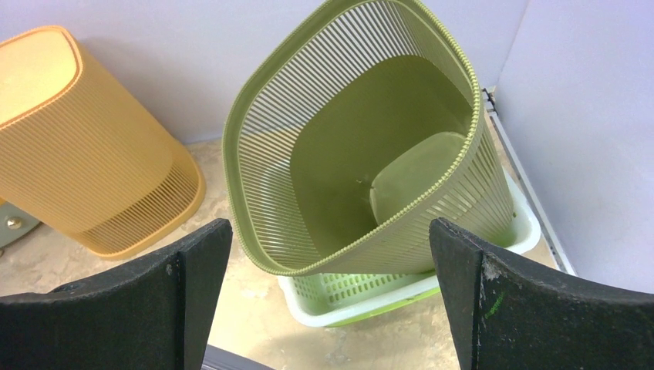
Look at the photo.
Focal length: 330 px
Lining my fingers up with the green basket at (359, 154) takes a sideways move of 44 millimeters to the right.
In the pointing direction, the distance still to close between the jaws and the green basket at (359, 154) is 295 millimeters.
